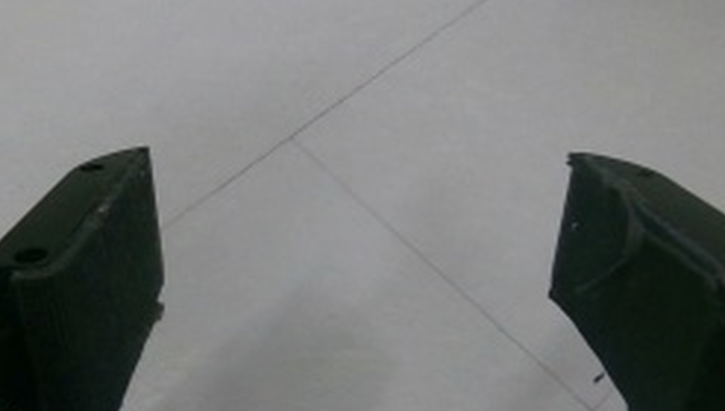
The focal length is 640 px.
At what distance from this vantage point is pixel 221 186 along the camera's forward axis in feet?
0.50

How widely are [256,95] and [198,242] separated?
45 mm

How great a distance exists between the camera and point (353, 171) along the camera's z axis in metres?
0.16

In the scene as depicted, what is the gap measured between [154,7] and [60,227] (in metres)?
0.12

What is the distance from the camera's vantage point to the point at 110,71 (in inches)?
6.69

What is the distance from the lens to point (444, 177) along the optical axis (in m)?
0.16

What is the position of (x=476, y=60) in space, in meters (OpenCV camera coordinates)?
(0.031, -0.039, 0.180)

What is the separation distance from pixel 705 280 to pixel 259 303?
89mm

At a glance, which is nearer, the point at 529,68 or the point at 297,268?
the point at 297,268

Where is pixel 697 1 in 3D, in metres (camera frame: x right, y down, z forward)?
(0.096, -0.058, 0.195)

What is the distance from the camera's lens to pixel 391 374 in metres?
0.13

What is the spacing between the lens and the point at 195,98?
0.548 ft

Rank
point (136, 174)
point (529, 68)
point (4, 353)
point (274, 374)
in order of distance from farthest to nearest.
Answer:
point (529, 68) → point (274, 374) → point (136, 174) → point (4, 353)

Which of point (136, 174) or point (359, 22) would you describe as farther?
point (359, 22)

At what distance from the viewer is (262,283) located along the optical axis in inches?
5.54

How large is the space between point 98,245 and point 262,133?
83 millimetres

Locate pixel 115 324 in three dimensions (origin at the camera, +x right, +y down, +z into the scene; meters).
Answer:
(-0.036, 0.017, 0.090)

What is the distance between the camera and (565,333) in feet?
0.46

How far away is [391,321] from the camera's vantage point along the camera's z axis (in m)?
0.14

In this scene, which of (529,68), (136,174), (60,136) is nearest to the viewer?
(136,174)

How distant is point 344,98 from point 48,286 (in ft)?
0.36
